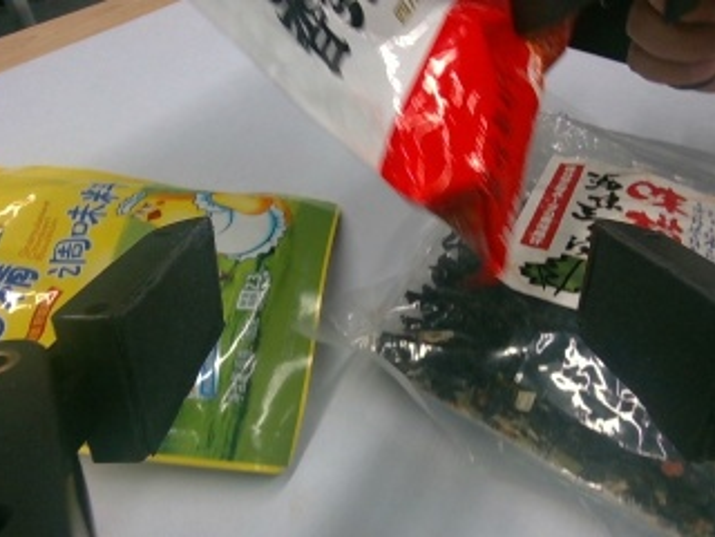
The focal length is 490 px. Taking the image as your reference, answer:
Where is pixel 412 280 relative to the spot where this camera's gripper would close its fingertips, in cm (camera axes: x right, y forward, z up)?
(1.9, 12.7, -1.1)

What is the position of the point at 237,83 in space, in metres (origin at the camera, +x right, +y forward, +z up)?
(-0.086, 0.352, 0.133)

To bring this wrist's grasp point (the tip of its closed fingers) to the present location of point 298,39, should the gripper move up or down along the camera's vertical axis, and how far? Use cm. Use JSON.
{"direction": "up", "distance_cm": 6.0}

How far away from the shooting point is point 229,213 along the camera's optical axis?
228mm

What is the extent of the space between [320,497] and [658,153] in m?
0.30

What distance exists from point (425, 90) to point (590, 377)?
0.374 ft

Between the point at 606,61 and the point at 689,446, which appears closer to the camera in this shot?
the point at 689,446

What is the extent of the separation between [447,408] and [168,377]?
13.5 cm

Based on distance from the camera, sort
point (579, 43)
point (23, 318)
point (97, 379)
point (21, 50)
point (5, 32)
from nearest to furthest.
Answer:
point (97, 379) < point (23, 318) < point (21, 50) < point (579, 43) < point (5, 32)

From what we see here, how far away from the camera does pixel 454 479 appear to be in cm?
17.4

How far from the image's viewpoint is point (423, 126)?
0.13 m

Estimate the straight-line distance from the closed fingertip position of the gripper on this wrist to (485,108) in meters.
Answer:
0.06

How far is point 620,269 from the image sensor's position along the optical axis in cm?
9.1

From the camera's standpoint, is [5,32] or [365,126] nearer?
[365,126]

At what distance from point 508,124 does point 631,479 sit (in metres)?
0.12

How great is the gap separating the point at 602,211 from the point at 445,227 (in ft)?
0.26

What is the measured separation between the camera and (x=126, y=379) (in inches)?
2.82

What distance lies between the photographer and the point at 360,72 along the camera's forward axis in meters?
0.14

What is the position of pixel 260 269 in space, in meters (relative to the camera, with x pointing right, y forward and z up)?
(-0.040, 0.202, 0.000)

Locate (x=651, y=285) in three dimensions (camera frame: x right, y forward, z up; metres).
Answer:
(0.052, 0.083, -0.003)

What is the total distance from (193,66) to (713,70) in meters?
0.33

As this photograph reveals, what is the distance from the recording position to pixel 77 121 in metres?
0.31

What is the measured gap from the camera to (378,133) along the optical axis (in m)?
0.14

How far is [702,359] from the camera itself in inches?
2.90

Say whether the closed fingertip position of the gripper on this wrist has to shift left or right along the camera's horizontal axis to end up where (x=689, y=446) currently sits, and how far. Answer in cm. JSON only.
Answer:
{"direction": "right", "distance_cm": 4.6}

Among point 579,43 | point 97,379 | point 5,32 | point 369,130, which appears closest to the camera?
point 97,379

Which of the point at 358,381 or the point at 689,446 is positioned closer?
the point at 689,446
